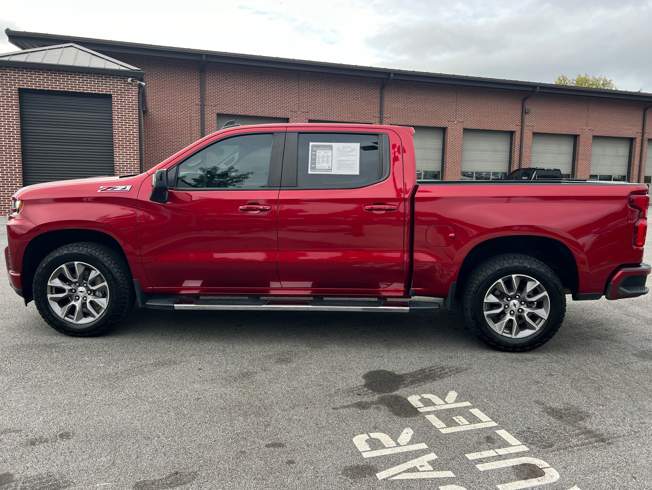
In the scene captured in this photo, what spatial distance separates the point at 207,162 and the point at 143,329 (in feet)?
5.87

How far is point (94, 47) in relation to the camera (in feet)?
62.9

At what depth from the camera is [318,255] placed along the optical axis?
4.08m

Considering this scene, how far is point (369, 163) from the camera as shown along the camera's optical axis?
416 cm

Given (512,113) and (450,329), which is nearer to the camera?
(450,329)

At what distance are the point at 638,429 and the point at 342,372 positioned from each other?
195cm

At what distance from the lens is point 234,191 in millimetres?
4111

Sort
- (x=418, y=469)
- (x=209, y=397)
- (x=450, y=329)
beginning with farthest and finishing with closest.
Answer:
(x=450, y=329)
(x=209, y=397)
(x=418, y=469)

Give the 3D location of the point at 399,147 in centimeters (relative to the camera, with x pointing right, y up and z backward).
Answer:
(68, 89, -421)

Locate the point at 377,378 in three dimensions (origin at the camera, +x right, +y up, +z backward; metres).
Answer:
(0.39, -1.01, -3.50)

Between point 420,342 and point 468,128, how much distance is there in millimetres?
22234

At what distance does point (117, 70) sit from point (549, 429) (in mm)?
16941

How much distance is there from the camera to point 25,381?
339cm

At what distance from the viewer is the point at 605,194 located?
388 centimetres

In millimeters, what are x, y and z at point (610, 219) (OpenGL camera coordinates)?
(2423, 218, -3908)

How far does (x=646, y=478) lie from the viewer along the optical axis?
231cm

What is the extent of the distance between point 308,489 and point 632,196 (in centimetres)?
350

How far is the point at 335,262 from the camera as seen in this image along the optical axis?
4067mm

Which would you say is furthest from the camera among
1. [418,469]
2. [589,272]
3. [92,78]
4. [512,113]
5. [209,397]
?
[512,113]

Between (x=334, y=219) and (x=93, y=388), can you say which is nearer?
(x=93, y=388)

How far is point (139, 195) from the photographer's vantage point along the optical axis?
13.6 feet

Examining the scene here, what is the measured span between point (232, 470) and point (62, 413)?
4.31 ft
